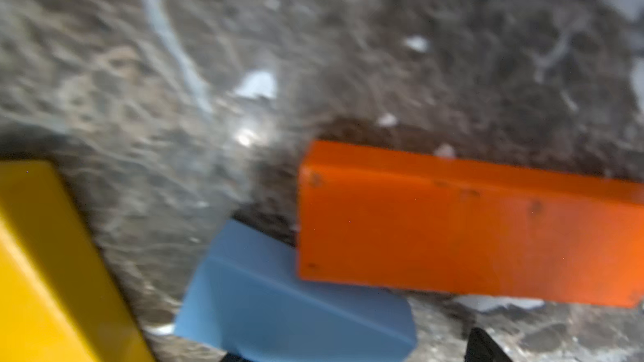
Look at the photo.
Q: Is 2 inches more than the distance from the fingertips to the long yellow block at (59, 340)?
A: no
Q: to reach the light blue block at (331, 333) the gripper should move how much each direction in its frame
Answer in a sentence.
A: The displacement from the fingertips to the light blue block at (331, 333) in the end-effector frame is 0.4 inches to the left, 0.9 inches up and 0.6 inches back.
Q: is the orange block at (421, 222) left of the jaws
A: no
